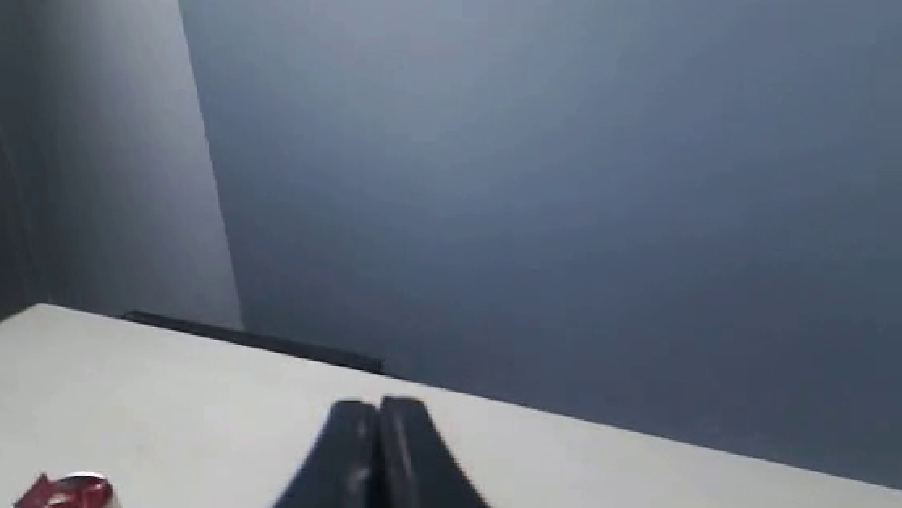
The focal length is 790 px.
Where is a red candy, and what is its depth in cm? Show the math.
Pixel: (52, 507)
Endpoints: (15, 503), (105, 503)
Span in pixels = 105 - 15 = 90 px
Actual span ~ 6.4 cm
Distance = focal length * actual span / span in pixels = 790 * 6.4 / 90 = 56.2 cm
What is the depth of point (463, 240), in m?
1.060
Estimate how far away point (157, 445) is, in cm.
75.3
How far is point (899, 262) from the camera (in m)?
0.780
